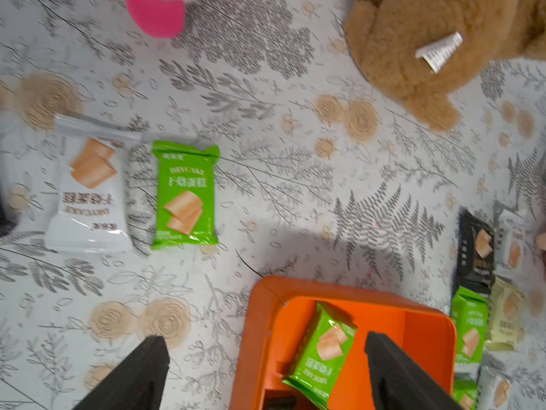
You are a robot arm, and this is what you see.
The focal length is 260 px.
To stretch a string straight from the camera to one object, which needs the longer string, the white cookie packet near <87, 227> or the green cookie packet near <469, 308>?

the green cookie packet

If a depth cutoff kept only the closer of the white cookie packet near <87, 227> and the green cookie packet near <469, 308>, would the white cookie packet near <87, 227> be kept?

yes

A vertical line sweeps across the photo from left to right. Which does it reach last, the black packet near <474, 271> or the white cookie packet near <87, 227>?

the black packet

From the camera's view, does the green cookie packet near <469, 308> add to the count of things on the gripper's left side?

no

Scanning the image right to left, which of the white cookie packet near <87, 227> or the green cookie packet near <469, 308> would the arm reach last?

the white cookie packet

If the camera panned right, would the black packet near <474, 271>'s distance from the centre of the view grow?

no

